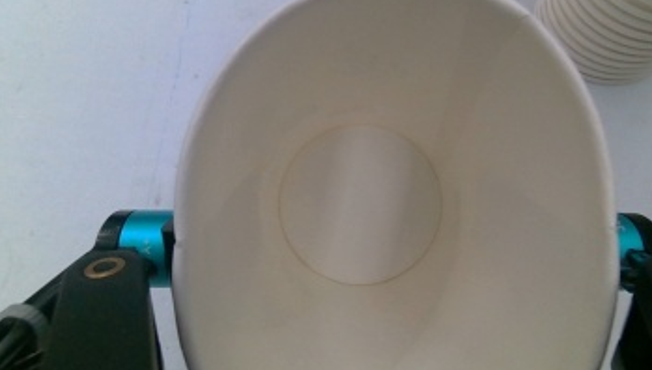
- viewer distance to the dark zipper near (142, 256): No dark zipper in view
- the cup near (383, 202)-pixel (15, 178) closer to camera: The cup near (383, 202)
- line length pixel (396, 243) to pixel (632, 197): 145 mm
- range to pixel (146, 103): 220 mm
